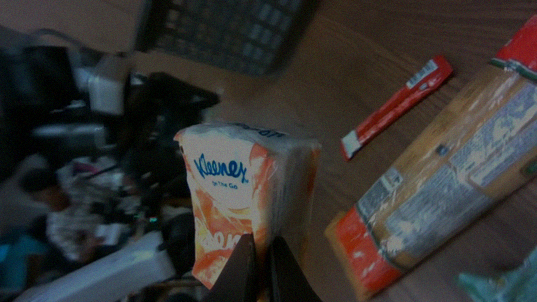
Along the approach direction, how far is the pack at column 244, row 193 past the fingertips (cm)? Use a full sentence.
The fingertips would draw level with the pack at column 244, row 193 after a forward move of 0.6 cm.
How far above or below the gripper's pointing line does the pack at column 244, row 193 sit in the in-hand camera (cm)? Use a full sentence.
For the arm to point straight at the pack at column 244, row 193, its up/down shift in the gripper's own frame is 1.9 cm up.
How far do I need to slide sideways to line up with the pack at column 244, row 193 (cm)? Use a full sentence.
Measured sideways from the fingers, the position of the pack at column 244, row 193 is 0.7 cm left.
